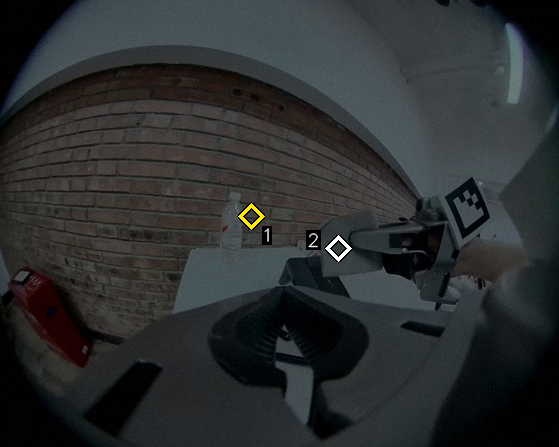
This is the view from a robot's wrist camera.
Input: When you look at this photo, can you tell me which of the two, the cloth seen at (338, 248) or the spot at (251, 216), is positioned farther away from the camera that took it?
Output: The spot at (251, 216).
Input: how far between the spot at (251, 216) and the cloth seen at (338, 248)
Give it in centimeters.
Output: 39.7 cm.
